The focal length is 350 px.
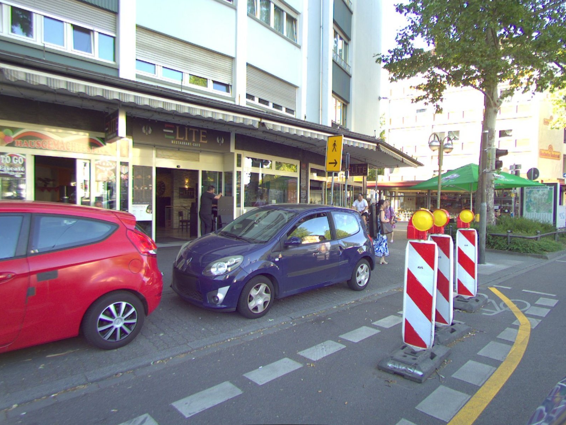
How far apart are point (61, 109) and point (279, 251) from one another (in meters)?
6.63

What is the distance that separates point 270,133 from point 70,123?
5.51 m

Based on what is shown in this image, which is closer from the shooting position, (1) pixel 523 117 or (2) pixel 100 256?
(2) pixel 100 256

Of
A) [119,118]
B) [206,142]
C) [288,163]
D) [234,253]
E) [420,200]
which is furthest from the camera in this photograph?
[420,200]

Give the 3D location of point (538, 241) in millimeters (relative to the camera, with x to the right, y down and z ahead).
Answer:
(7796, 833, 10642)

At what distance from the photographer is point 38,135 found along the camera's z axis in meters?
7.90

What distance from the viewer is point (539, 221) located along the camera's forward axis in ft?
42.2

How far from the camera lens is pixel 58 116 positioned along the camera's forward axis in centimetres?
810

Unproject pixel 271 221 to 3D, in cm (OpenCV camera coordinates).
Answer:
(-18, 13, 528)

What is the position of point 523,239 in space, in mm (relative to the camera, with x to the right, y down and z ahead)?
(7456, 793, 10834)

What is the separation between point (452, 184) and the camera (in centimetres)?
1735

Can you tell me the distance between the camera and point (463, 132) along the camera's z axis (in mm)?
31637

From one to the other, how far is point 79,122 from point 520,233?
1323 cm

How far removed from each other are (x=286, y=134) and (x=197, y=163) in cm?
303

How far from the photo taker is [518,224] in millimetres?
12180

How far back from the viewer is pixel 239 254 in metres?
4.62

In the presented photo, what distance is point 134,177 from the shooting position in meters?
9.96

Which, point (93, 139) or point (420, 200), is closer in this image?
point (93, 139)

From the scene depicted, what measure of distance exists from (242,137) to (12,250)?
28.5 ft

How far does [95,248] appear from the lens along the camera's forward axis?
353 centimetres

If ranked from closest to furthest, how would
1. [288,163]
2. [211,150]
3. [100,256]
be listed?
[100,256], [211,150], [288,163]

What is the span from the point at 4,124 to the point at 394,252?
1020 cm

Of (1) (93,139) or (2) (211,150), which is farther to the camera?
(2) (211,150)
